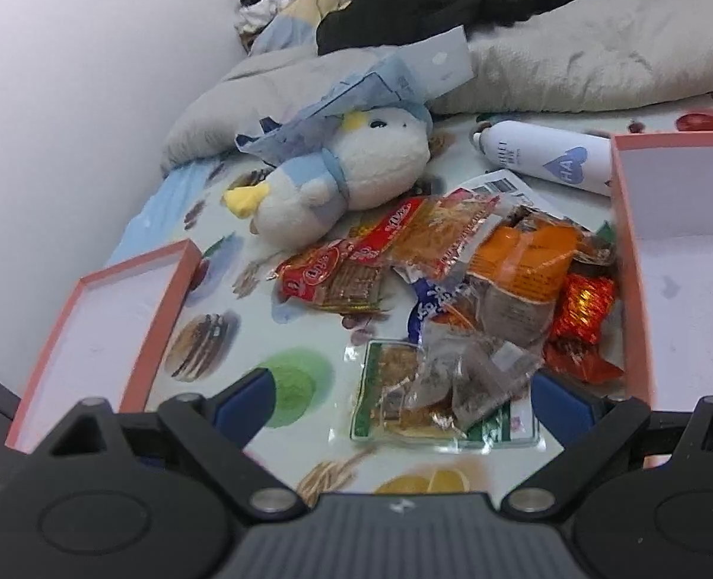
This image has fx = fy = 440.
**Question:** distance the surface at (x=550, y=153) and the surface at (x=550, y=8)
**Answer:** 39.2 cm.

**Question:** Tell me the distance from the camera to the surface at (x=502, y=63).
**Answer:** 50.1 cm.

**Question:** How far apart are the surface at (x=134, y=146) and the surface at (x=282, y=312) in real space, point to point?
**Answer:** 113.6 cm.

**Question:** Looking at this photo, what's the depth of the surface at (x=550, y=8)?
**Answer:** 57.8 cm.

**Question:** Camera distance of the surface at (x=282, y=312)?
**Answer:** 48.2 cm.

